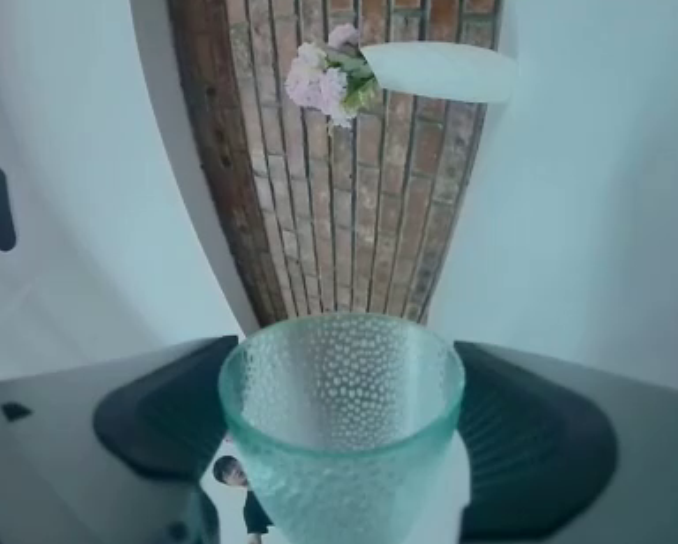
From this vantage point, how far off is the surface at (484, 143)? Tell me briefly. Roughly 380 mm from the viewpoint.
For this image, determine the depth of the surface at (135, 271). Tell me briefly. 1170 mm.
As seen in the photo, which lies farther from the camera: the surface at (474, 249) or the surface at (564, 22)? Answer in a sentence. The surface at (474, 249) is the farther one.
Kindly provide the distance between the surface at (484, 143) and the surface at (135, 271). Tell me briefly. Around 1505 mm.
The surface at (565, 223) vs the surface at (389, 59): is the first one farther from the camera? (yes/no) no
